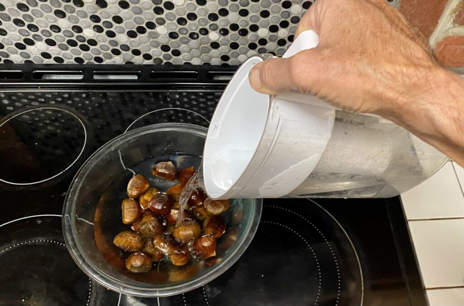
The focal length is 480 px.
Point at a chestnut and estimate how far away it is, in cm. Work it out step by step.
Pixel: (148, 225)
Edges: (132, 224), (163, 226)
Size in the image = sqrt((163 - 132)^2 + (226 - 224)^2) = 31 px
Real size: about 3.9 cm
Distance = focal length * real size / size in the image = 480 * 3.9 / 31 = 60.4 cm
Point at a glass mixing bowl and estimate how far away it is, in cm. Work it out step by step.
Pixel: (107, 222)
Edges: (72, 182), (242, 253)
Size in the image = sqrt((242 - 72)^2 + (253 - 182)^2) = 184 px
Real size: about 23.0 cm
Distance = focal length * real size / size in the image = 480 * 23.0 / 184 = 60.0 cm
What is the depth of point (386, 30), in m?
0.434
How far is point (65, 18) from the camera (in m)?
0.643
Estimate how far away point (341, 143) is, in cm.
47.2
